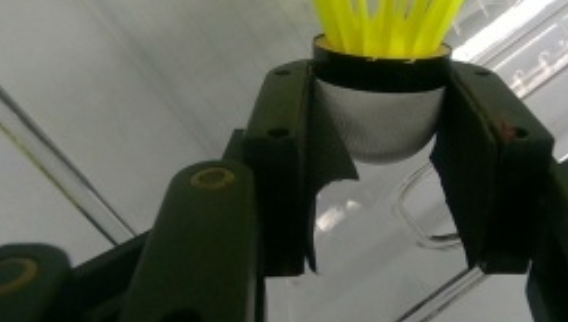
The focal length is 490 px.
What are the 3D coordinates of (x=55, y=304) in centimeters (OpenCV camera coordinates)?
(-2.5, 1.6, 5.9)

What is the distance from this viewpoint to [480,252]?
0.084 meters

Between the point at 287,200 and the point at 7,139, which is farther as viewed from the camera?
the point at 7,139

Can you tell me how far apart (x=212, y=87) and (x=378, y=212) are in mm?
66

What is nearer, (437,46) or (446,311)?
(437,46)

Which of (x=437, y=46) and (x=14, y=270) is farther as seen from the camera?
(x=437, y=46)

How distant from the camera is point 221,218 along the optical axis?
69 mm

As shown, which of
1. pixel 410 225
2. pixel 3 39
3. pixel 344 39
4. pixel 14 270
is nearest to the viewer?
pixel 14 270

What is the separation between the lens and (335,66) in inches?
3.77

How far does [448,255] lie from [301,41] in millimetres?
90

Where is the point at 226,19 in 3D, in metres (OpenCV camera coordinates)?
(-0.016, -0.040, 0.139)

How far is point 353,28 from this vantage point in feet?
0.304

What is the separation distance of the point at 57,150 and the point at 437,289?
0.424 ft

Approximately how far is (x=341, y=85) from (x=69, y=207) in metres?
0.095

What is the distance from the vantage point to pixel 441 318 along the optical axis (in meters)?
0.177

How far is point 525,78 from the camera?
15.2 centimetres

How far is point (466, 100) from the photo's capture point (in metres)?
0.090

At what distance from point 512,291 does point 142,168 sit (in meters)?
0.137

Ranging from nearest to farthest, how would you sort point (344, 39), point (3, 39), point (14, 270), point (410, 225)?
1. point (14, 270)
2. point (344, 39)
3. point (3, 39)
4. point (410, 225)

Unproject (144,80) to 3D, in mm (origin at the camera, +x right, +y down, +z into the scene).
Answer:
(-38, -23, 142)

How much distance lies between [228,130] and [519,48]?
96 mm

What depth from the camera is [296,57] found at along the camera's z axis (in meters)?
0.144

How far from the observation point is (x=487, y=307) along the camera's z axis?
0.178m
